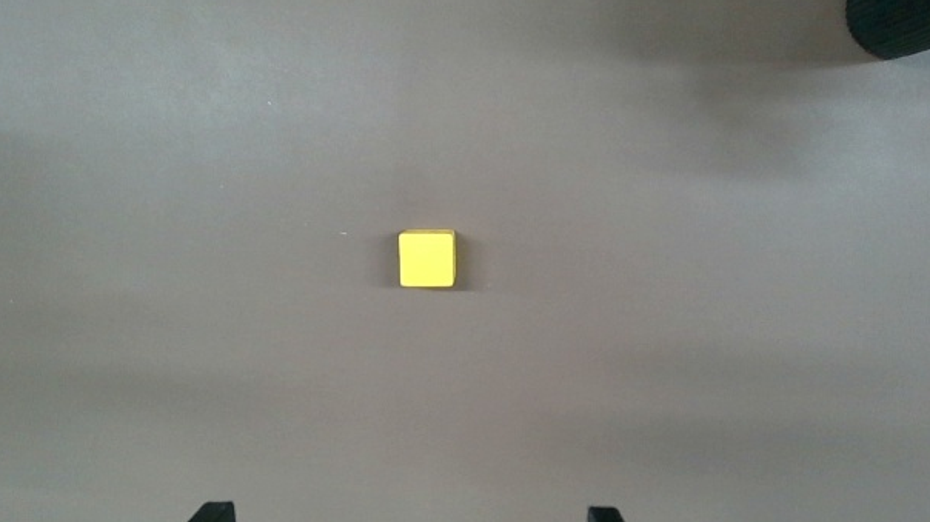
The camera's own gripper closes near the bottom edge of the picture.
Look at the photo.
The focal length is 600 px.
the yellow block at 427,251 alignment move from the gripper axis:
left 1 centimeter, then up 6 centimeters
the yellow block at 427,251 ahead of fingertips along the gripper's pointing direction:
40 centimeters
